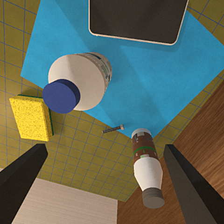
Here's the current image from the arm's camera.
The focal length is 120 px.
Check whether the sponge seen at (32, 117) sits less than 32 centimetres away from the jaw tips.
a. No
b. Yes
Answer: b
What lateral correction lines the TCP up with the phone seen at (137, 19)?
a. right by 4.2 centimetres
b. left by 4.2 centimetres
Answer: a
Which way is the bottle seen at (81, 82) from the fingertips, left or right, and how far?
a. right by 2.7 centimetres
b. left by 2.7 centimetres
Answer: b
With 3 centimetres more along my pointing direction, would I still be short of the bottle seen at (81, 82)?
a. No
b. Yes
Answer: b
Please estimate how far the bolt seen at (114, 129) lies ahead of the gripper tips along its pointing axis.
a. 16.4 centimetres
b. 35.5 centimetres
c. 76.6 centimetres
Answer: a
